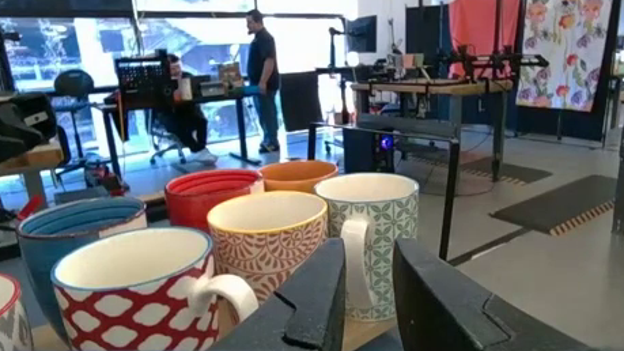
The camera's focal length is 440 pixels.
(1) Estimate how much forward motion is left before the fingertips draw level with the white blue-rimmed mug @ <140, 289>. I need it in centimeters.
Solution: Roughly 9.6 cm
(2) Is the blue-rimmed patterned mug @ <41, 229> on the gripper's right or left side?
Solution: Left
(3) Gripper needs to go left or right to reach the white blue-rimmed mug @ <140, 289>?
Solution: Left
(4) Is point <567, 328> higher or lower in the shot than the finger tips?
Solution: Lower
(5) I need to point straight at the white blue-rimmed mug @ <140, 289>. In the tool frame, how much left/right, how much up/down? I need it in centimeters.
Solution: Left: 11.1 cm, down: 7.2 cm
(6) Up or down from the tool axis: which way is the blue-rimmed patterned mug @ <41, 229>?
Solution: Down
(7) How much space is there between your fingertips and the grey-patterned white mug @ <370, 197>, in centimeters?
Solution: Roughly 23.8 cm
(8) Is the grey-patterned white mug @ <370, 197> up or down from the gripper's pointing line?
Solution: Down
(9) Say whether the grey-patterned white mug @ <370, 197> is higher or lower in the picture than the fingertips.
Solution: Higher
